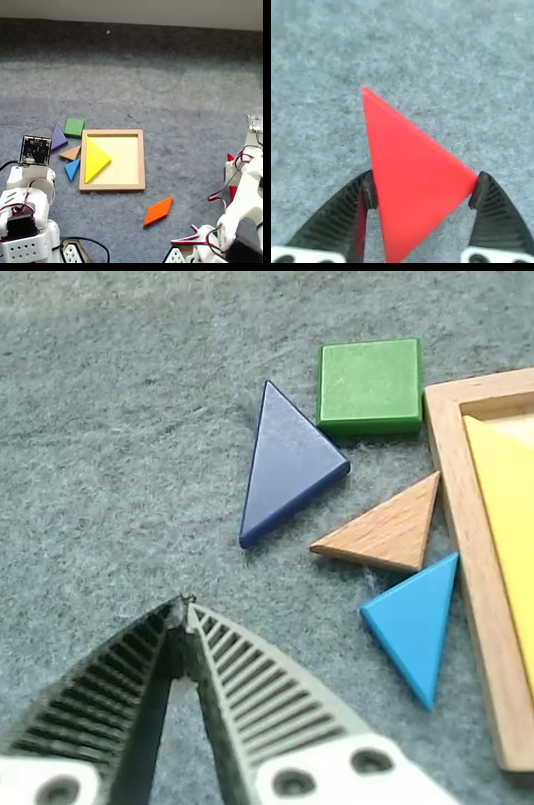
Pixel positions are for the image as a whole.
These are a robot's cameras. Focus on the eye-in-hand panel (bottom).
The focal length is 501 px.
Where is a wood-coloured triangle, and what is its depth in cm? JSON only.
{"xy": [386, 535], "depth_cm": 15.6}
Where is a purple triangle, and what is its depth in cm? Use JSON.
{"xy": [286, 463], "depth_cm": 17.3}
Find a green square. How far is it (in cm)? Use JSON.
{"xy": [370, 382], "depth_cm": 17.5}
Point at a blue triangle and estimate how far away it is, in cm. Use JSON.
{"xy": [416, 620], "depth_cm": 14.6}
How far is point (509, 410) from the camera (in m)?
0.165
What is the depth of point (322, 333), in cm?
19.8
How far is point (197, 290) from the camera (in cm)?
22.2
